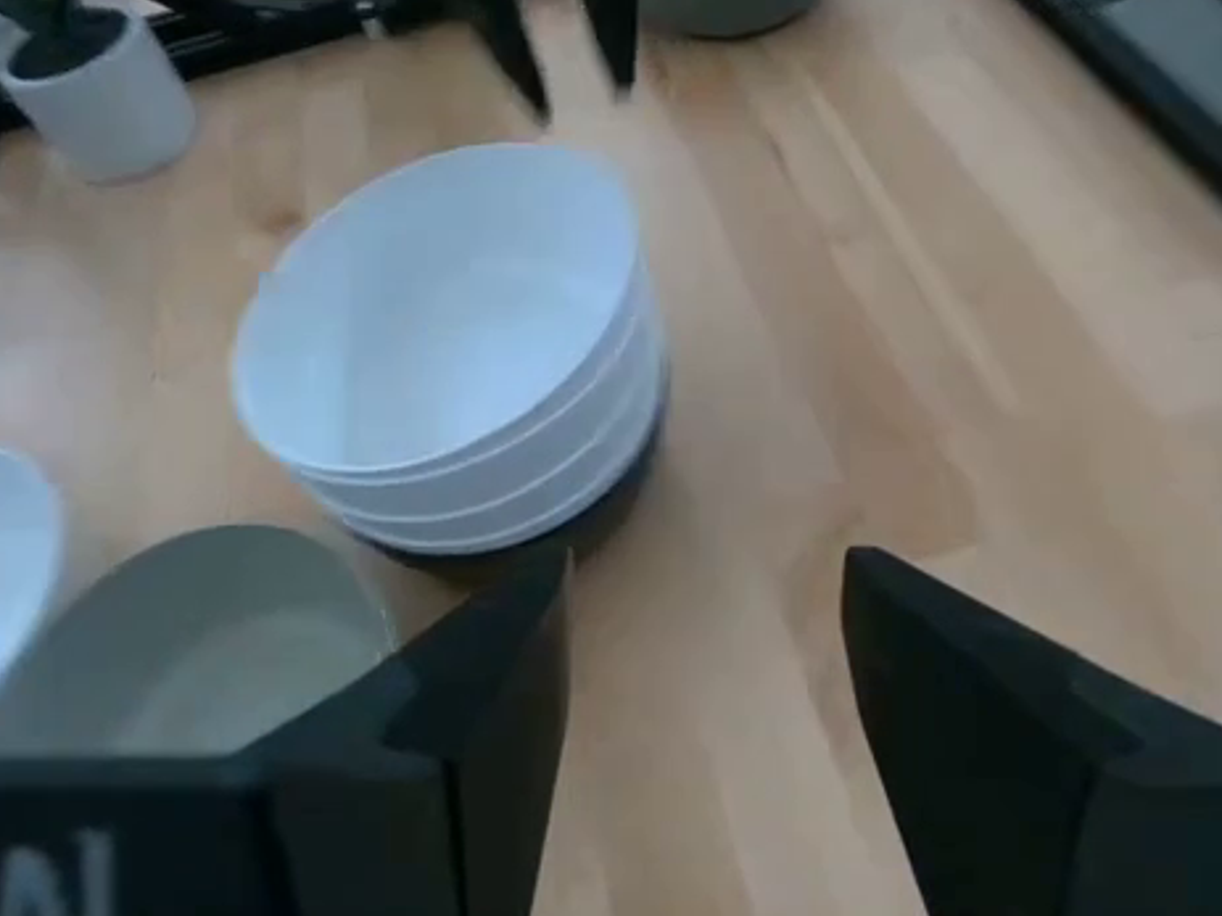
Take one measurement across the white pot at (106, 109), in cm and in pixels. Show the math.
True span ≈ 9.3 cm
Edges: (43, 133), (166, 56)
Span in the image = √((166 − 43)² + (133 − 56)²) = 145 px
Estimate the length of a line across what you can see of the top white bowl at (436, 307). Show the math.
True span ≈ 15.9 cm
Edges: (238, 412), (632, 214)
Span in the image = √((632 − 238)² + (412 − 214)²) = 441 px
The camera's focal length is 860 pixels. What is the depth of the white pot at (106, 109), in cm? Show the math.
Distance from the camera = focal length × true span / span in the image = 860 × 9.3 / 145 = 55.2 cm
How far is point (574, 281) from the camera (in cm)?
35.3
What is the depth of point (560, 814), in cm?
31.3
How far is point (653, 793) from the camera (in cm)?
31.3
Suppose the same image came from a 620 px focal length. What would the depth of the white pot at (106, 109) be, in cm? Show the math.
Distance from the camera = focal length × true span / span in the image = 620 × 9.3 / 145 = 39.8 cm
